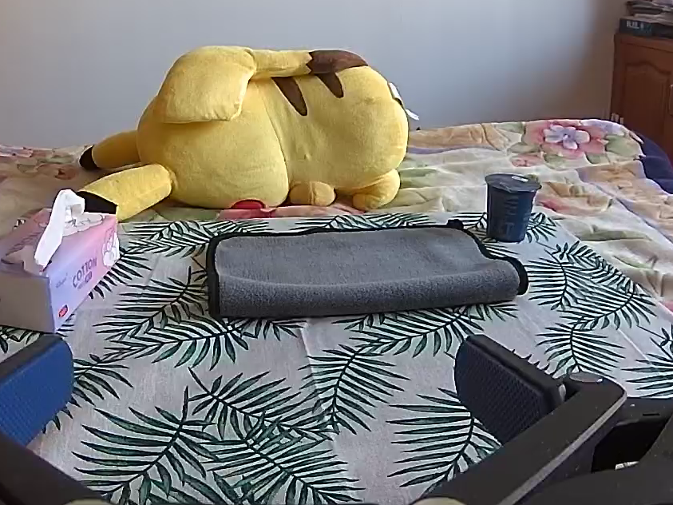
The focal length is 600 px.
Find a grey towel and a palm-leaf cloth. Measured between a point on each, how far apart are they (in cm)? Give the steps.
Grey towel: at (362, 271), depth ≈ 55.3 cm
Palm-leaf cloth: at (263, 407), depth ≈ 37.9 cm
Offset across the image ≈ 11.6 cm
Depth offset = 55.3 - 37.9 = 17.4 cm
Straight-line distance = √(offset across the image² + depth offset²) = √(11.6² + 17.4²) = 20.9 cm
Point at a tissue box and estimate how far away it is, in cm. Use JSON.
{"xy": [44, 268], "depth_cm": 44.8}
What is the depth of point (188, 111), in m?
0.74
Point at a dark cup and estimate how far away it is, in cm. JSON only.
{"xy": [511, 206], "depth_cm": 63.1}
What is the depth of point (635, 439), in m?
0.08
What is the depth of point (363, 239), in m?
0.64
